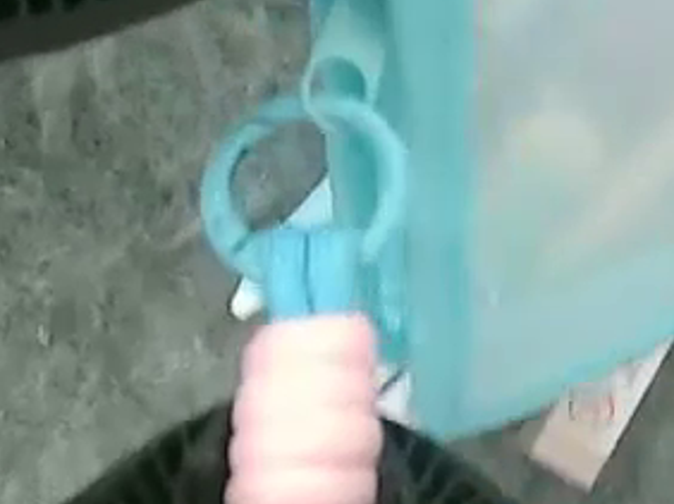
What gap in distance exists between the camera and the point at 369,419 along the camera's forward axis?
12.4 centimetres

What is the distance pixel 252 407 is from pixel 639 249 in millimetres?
138

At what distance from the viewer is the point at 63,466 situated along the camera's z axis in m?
0.231

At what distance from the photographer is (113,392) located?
0.231m

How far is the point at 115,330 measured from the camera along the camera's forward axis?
0.230 meters

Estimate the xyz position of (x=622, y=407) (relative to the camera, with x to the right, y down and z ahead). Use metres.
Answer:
(0.064, 0.035, 0.242)

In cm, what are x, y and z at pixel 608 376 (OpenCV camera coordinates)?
(6.1, 2.8, 24.2)

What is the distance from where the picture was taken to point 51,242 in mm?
227

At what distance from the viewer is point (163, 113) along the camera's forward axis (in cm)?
22.8

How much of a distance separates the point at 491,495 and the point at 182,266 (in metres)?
0.130

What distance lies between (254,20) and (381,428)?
0.125 m

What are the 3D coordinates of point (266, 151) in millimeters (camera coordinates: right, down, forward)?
(-15, -21, 230)

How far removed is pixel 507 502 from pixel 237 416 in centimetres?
3.3

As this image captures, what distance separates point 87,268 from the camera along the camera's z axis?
0.228 meters

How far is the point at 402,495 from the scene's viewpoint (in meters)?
0.114

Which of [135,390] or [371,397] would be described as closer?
[371,397]

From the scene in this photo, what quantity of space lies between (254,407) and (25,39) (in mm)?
47

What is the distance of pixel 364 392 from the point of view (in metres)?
0.126

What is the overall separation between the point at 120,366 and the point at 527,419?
9.0 cm
